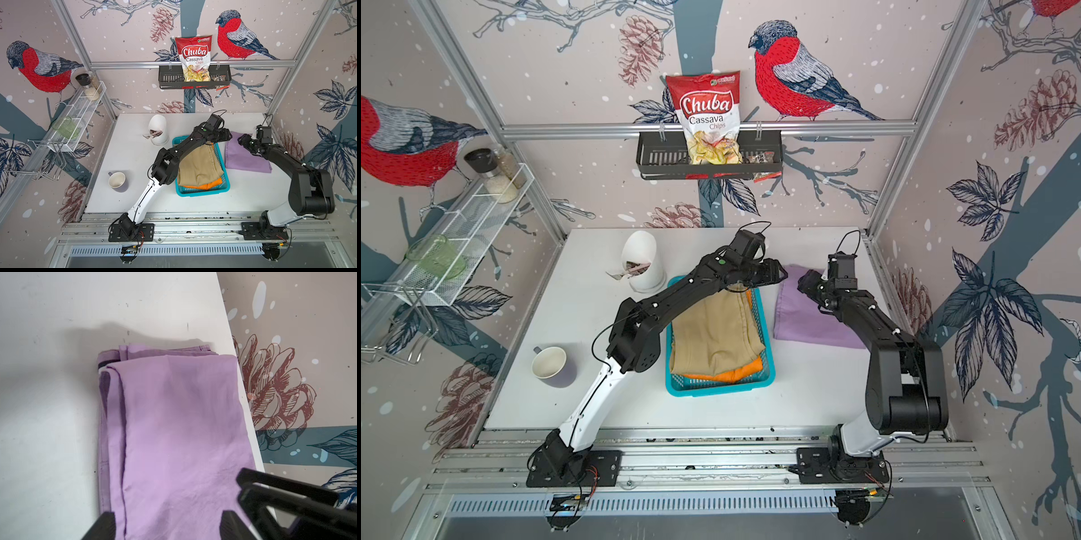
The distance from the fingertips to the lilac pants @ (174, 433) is 0.12 m.
